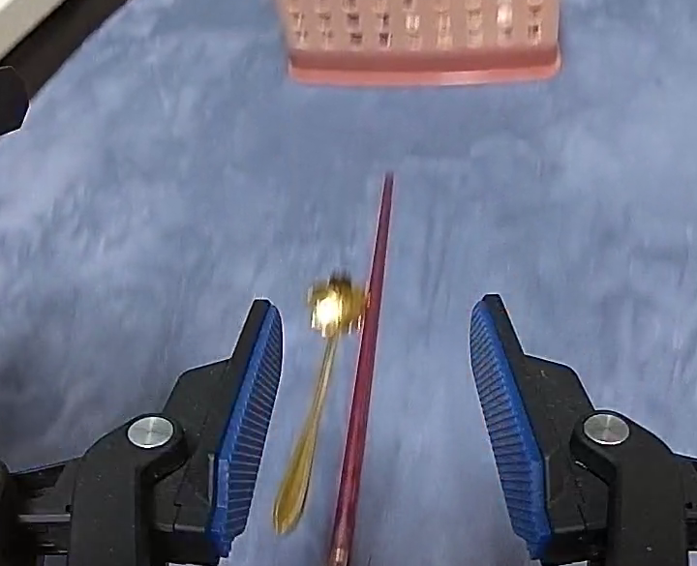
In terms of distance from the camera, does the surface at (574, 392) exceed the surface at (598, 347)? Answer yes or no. No
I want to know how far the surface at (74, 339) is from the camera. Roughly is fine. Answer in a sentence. I'd say 0.30 m.
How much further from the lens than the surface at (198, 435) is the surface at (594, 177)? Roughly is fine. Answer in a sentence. Depth difference is 0.21 m.
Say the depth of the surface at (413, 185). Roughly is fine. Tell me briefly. 0.32 m.
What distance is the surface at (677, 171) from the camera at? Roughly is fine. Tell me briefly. About 0.29 m from the camera.
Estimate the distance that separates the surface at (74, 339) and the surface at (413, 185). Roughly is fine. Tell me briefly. Straight line: 0.20 m.
